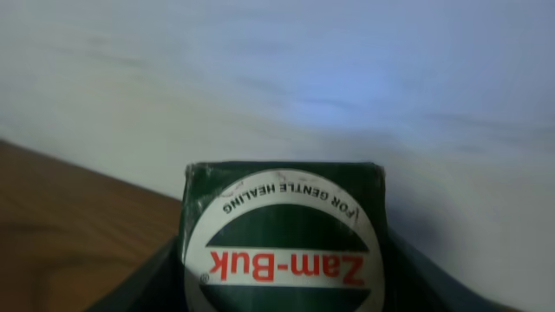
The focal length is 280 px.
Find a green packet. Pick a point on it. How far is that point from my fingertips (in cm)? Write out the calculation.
Where the fingertips would meet: at (274, 258), depth ≈ 9.5 cm
Green packet: at (284, 238), depth ≈ 7.4 cm
Ahead = object depth − fingertip depth = 7.4 − 9.5 = -2.1 cm
Right of the fingertips ≈ 0.3 cm
Down from the fingertips ≈ -1.3 cm
Total distance = √(ahead² + right² + down²) = √((-2.1)² + 0.3² + (-1.3)²) = 2.5 cm
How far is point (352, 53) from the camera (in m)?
0.14
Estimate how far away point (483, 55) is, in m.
0.12
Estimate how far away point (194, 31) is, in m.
0.16
